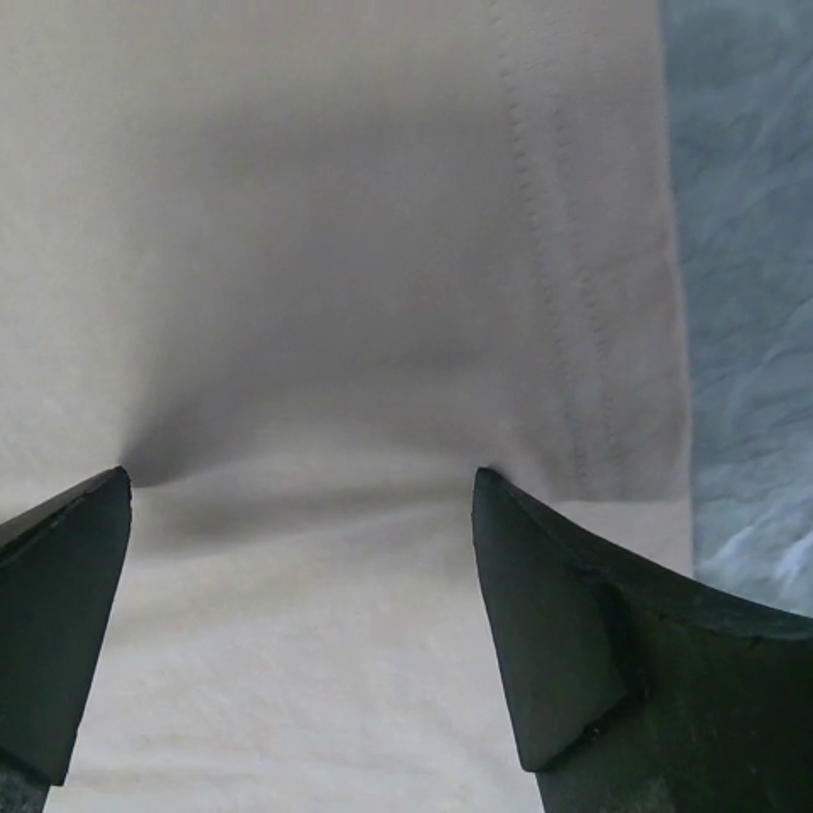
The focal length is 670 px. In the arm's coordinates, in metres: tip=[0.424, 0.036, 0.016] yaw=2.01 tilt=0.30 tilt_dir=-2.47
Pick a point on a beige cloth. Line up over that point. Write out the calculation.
Beige cloth: at (302, 261)
Spot straight below the gripper: (300, 476)
Offset right in the image: about 0.001 m
Offset up in the image: about 0.052 m
Image right, in the arm's axes = (cos(yaw), sin(yaw)) = (cos(2.01), sin(2.01)) = (-0.425, 0.905)
Image up, in the arm's axes = (-sin(yaw), cos(yaw)) = (-0.905, -0.425)
Move = offset right * image right + offset up * image up = 0.001 * (-0.425, 0.905) + 0.052 * (-0.905, -0.425) = (-0.047, -0.021) m
Target = tip + move = (0.424, 0.036) + (-0.047, -0.021) = (0.377, 0.015) m
Distance to move = sqrt((-0.047)^2 + (-0.021)^2) = 0.051 m
Lined up to begin with (within 0.02 m)? 0.051 >= 0.02, so no
